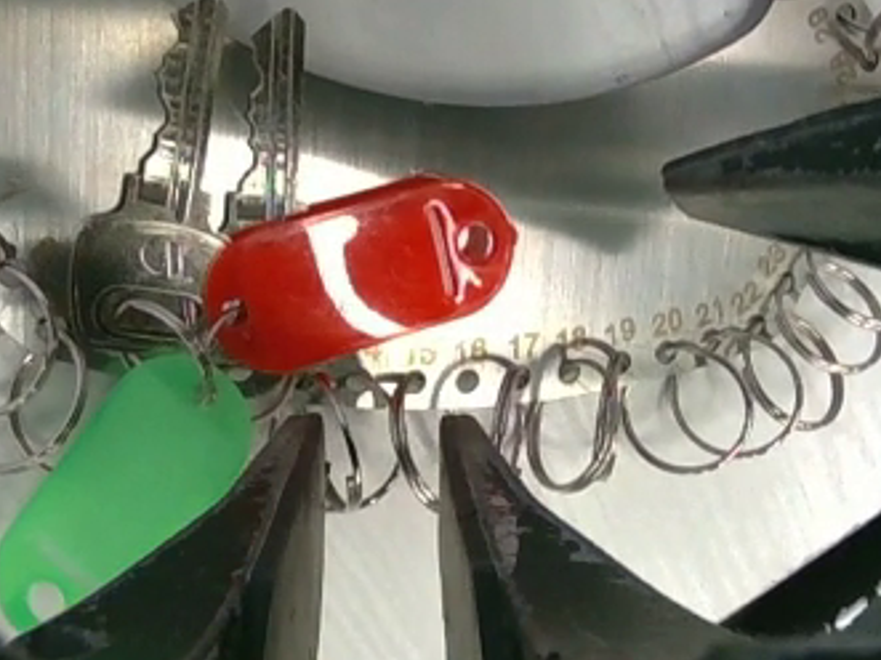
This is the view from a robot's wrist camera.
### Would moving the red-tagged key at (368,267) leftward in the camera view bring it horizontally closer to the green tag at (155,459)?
Yes

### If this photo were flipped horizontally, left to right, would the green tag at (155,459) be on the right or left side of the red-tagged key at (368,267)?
Right

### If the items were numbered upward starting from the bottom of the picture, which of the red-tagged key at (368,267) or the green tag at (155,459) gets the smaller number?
The green tag

